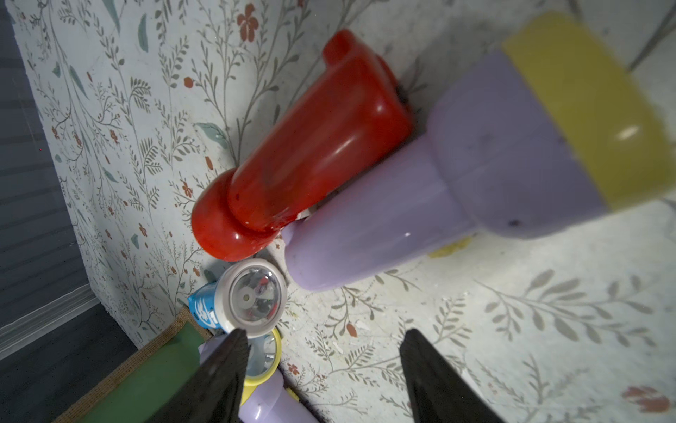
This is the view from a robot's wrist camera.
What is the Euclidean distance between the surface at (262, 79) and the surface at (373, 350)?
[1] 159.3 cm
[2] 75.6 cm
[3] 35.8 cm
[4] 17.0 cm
[4] 17.0 cm
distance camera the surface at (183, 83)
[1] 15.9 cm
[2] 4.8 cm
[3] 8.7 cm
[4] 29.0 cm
[1] 15.9 cm
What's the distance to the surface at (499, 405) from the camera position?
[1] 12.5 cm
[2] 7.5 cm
[1] 12.5 cm
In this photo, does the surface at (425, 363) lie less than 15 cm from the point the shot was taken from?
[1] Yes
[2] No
[1] Yes
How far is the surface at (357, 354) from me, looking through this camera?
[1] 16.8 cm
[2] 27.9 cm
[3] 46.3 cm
[1] 16.8 cm
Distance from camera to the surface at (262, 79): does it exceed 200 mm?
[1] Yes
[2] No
[2] No
